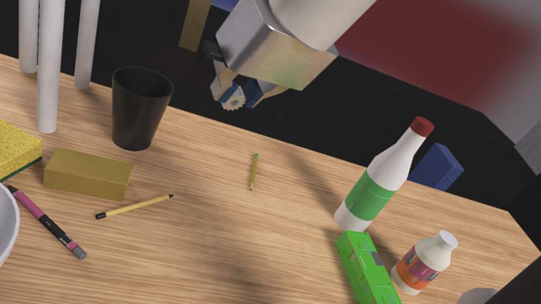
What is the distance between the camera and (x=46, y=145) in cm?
51.9

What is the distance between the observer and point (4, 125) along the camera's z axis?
47.5 centimetres

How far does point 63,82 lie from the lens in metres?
0.649

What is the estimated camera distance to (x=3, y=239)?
14.28 inches

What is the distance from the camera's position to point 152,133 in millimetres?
576

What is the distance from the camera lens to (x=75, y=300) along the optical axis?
372 mm

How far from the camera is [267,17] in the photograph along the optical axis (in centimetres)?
26.3

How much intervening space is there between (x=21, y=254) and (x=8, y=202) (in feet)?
0.200

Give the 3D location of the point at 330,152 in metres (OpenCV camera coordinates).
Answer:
(0.467, 0.007, 2.766)

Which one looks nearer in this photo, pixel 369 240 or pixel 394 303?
pixel 394 303

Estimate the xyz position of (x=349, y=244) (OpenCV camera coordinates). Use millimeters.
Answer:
(124, 146, 560)

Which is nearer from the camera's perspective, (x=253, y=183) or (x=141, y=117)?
(x=141, y=117)

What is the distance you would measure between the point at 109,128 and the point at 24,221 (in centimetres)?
21.9

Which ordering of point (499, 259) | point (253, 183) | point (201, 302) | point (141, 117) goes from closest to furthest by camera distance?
point (201, 302), point (141, 117), point (253, 183), point (499, 259)

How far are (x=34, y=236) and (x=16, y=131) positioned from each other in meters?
0.156

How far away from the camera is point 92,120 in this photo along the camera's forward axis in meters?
0.598

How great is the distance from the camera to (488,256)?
750 millimetres

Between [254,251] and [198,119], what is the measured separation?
0.324m

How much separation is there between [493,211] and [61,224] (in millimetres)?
976

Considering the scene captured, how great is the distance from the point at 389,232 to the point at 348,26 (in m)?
0.503

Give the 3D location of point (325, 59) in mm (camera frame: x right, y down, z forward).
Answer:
(48, -81, 312)

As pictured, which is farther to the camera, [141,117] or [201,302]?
[141,117]

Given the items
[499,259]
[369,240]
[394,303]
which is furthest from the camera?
[499,259]
